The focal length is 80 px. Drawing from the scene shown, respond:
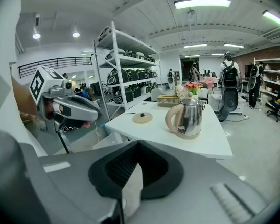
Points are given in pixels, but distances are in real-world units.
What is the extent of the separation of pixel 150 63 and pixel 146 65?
0.36 meters

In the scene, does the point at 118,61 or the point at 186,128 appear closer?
the point at 186,128

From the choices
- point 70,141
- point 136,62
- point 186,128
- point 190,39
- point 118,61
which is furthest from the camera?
point 190,39

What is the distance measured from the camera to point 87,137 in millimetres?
1251

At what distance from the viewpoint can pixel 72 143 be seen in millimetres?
1017

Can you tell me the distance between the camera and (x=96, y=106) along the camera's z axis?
0.574 feet

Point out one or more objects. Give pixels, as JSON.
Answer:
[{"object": "cream handle", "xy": [171, 120]}]

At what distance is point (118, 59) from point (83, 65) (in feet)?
21.92

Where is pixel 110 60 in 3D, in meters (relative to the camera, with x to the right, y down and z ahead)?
(-0.476, -0.815, 1.016)

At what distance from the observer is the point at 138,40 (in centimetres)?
122.2

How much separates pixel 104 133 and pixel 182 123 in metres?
1.57

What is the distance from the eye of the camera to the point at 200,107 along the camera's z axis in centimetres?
31.6

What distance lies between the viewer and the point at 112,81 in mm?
1160

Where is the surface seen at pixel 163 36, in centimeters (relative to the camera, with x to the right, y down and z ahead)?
(116.0, -348.7, 259.2)

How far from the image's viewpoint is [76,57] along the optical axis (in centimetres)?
418.2

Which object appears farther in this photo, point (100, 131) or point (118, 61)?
point (100, 131)

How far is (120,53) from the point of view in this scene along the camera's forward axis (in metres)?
1.18

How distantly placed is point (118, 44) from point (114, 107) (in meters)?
1.31
